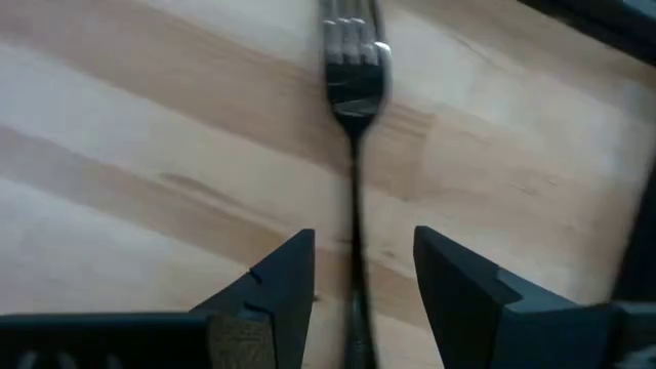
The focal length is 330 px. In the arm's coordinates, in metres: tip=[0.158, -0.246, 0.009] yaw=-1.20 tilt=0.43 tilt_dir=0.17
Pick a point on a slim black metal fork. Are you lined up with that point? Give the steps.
Slim black metal fork: pixel (351, 123)
Spot straight below the gripper: (355, 234)
Gap right in the picture ≈ -0.002 m
Gap up in the picture ≈ 0.044 m
Picture right, in the arm's axes = (cos(yaw), sin(yaw)) = (cos(-1.20), sin(-1.20)) = (0.362, -0.932)
Picture up, in the arm's axes = (-sin(yaw), cos(yaw)) = (0.932, 0.362)
Move = gap right × picture right + gap up × picture up = -0.002 × (0.362, -0.932) + 0.044 × (0.932, 0.362) = (0.040, 0.018) m
New position = tip + move = (0.158, -0.246) + (0.040, 0.018) = (0.198, -0.228) m
Length of the move = √(0.040² + 0.018²) = 0.044 m
Lined up (within 0.02 m)? 0.044 ≥ 0.02, so no
